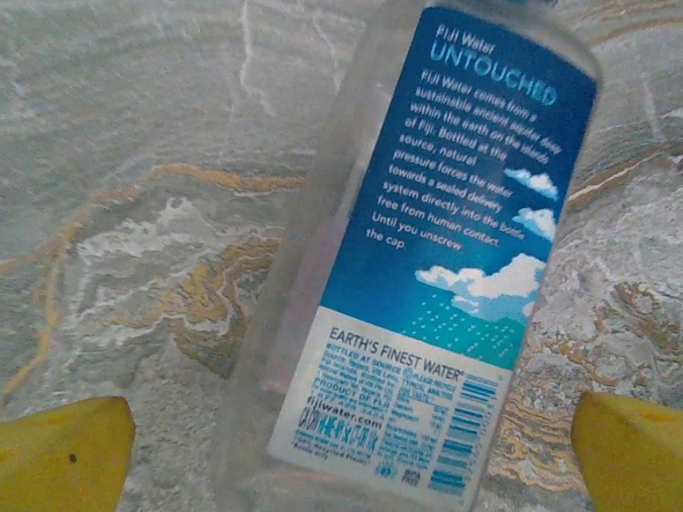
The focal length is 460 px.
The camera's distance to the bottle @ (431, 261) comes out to 8.2 centimetres.
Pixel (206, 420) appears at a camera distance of 12.9 centimetres.
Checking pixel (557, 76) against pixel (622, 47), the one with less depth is pixel (557, 76).
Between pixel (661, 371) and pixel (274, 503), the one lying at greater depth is pixel (661, 371).
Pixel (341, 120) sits 13.7 centimetres from the camera.
